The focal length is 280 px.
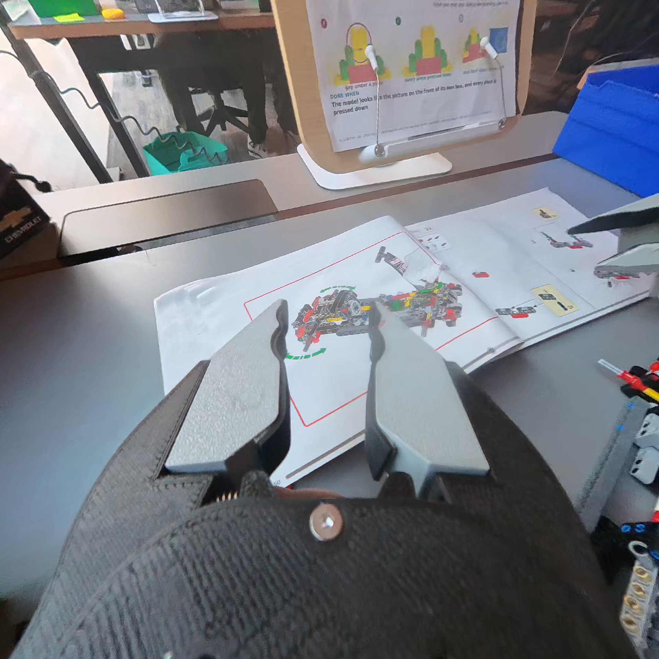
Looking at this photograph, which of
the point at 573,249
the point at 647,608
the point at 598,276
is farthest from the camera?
the point at 573,249

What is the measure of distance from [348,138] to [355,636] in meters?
0.360

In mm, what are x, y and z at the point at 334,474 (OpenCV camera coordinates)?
(3, 97, 185)

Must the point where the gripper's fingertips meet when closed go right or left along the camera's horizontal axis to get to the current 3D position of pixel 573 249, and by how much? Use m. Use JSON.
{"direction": "right", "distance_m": 0.286}

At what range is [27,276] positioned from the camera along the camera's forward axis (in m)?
0.290

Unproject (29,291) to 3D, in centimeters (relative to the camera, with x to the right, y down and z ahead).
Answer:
(-30.0, -3.8, 27.7)

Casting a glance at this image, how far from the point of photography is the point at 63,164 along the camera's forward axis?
6.079ft

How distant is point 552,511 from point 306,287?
0.238 m

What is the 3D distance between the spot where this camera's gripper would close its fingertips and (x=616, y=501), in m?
0.225

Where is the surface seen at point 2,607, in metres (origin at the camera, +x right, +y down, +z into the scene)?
(-0.173, 0.147, 0.147)

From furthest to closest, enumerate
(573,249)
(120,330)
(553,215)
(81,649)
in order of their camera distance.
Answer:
(553,215), (573,249), (120,330), (81,649)

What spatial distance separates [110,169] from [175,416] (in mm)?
2422

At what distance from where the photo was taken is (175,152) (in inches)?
56.27

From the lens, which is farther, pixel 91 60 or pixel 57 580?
pixel 91 60

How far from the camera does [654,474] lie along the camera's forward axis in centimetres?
17.9

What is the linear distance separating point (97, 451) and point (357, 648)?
230 millimetres

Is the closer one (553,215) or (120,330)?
(120,330)

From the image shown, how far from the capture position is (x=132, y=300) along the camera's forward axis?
27.2 centimetres

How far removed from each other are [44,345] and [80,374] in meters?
0.053

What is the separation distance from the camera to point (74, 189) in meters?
0.386

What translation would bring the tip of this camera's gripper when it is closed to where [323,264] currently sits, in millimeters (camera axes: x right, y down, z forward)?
(-6, -53, 136)

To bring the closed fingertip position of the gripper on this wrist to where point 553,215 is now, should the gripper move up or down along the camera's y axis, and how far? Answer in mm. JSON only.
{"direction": "up", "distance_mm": 135}

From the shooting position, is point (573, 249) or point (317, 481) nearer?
point (317, 481)

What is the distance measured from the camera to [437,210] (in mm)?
372

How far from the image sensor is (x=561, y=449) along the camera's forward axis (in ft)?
0.646

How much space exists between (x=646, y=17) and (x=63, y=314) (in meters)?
4.170

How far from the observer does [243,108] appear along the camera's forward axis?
7.117ft
